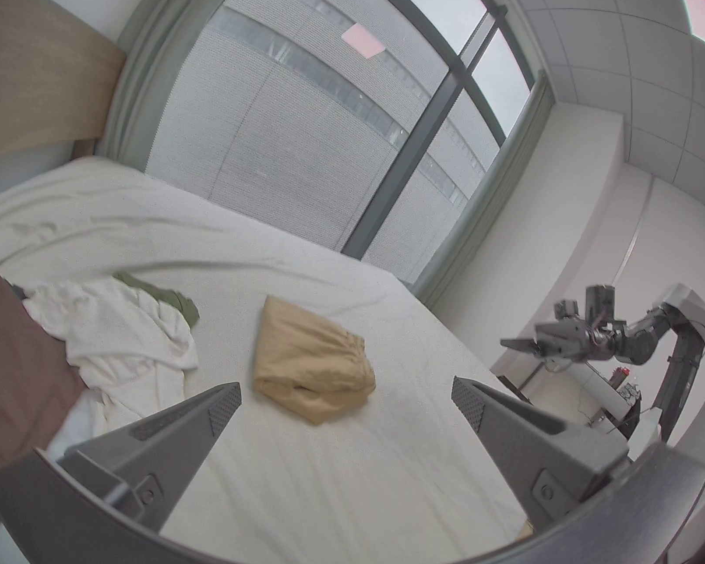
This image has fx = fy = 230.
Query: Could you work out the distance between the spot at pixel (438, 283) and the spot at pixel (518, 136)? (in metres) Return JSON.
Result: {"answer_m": 1.51}
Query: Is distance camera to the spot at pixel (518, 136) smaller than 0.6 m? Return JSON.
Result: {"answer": false}
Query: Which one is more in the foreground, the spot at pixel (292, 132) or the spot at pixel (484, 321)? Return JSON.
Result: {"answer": "spot at pixel (292, 132)"}
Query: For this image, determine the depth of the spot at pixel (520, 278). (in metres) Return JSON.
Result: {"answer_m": 1.63}
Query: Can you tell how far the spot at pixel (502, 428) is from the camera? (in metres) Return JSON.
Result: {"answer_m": 0.06}
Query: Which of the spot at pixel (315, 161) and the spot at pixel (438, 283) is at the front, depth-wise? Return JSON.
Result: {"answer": "spot at pixel (315, 161)"}
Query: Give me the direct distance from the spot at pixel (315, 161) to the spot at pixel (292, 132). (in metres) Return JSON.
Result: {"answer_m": 0.21}
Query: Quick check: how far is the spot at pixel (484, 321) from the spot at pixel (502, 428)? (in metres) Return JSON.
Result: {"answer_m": 2.02}
